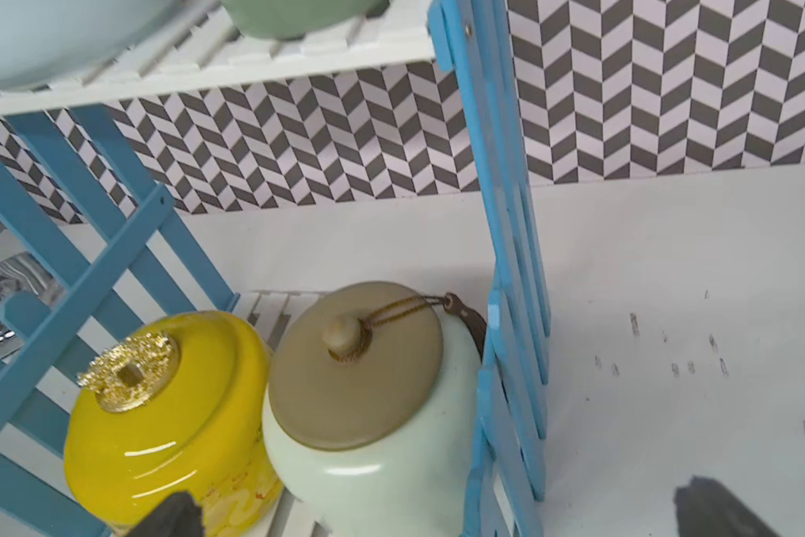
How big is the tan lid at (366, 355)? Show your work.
True span: about 9.1 cm
Edges: (284, 430), (418, 309)
Apparent span = sqrt((418 - 284)^2 + (430 - 309)^2) = 181 px
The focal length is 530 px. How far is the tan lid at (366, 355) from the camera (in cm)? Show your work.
Depth = focal length * true span / apparent span = 530 * 9.1 / 181 = 26.6 cm
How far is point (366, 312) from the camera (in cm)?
30.1
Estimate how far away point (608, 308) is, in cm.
41.4
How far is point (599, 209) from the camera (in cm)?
48.8
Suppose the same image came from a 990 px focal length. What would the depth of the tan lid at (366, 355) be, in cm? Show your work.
Depth = focal length * true span / apparent span = 990 * 9.1 / 181 = 49.8 cm
